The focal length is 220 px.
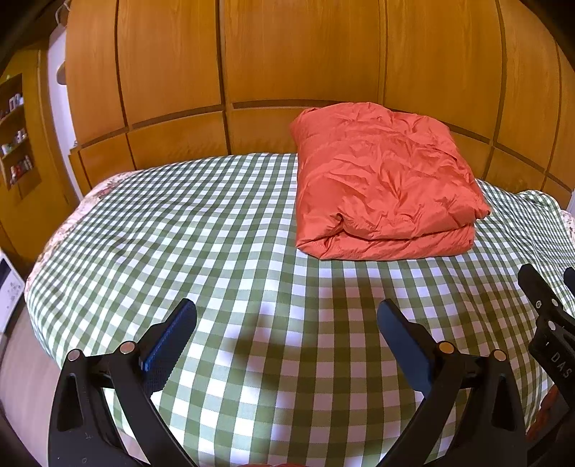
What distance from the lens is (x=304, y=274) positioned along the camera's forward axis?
9.42 inches

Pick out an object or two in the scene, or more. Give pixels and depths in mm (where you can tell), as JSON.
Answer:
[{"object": "white appliance", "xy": [9, 291]}, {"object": "orange puffy jacket", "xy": [380, 183], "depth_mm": 232}]

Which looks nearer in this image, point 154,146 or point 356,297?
point 356,297

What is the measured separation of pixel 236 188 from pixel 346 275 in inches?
10.53

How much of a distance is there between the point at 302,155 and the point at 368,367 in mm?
295

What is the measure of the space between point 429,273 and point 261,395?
226mm

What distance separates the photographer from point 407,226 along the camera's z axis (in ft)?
0.699

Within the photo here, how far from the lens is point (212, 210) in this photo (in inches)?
13.66

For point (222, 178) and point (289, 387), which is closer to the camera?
point (289, 387)

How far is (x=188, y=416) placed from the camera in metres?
0.122

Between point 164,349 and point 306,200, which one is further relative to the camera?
point 306,200

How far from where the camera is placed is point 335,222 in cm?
22.6

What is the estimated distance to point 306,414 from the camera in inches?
5.08

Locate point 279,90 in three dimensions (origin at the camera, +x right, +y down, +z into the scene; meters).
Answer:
(-0.019, -0.363, 0.455)

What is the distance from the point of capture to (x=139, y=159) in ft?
2.012

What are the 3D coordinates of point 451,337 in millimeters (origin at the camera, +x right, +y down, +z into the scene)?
(164, 98, 162)

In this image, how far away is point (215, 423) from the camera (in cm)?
12.1

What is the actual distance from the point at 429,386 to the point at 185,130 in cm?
70.4
